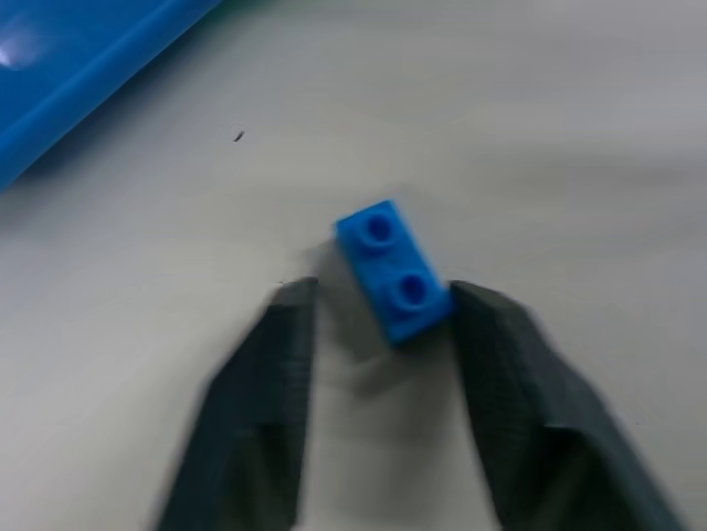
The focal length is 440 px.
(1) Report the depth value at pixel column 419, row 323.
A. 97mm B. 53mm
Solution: A
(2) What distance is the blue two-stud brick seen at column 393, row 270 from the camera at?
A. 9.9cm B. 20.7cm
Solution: A
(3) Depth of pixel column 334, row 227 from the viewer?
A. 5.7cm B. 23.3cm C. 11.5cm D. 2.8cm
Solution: C
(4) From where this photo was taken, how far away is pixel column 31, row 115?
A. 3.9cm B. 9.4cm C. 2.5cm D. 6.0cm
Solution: B
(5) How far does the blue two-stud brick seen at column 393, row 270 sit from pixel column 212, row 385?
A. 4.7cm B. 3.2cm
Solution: A
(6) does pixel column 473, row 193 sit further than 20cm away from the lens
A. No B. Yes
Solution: A
